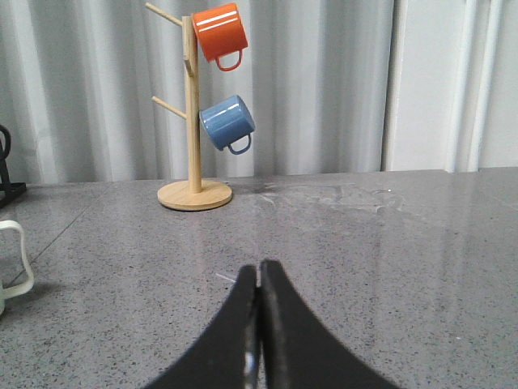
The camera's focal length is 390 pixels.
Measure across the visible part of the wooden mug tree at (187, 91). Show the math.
Real size ≈ 27.4 cm
Edge pixels: (183, 16), (195, 210)
Size in pixels = √((195 - 183)² + (210 - 16)²) = 194 px
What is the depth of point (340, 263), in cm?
45.4
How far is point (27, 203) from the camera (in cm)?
67.6
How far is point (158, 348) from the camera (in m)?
0.323
